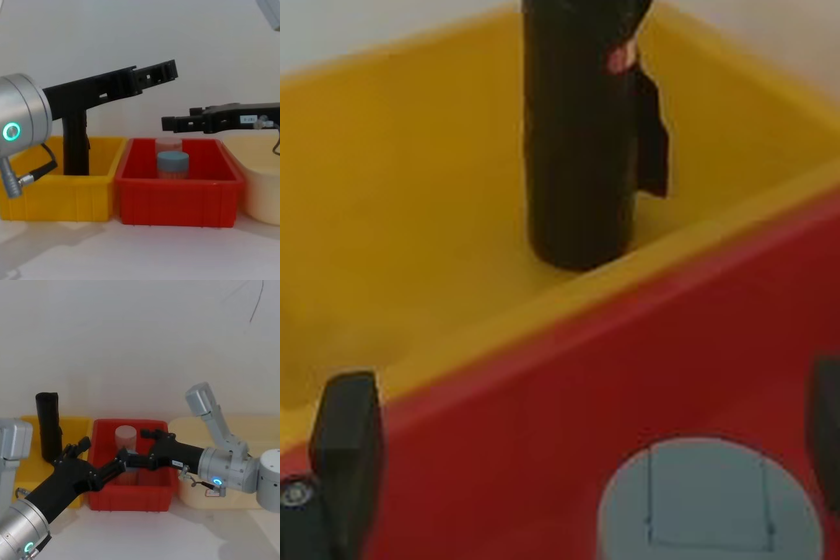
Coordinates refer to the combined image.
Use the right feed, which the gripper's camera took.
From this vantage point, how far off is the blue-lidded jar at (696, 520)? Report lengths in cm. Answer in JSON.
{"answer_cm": 22.7}
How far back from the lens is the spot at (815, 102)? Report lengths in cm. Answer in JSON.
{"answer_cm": 37.4}
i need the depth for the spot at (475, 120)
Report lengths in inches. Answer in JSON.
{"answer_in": 17.2}
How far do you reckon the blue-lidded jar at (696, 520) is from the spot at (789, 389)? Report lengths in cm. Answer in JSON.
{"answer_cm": 14.1}
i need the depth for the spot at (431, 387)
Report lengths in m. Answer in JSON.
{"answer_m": 0.273}
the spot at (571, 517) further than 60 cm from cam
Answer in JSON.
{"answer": false}
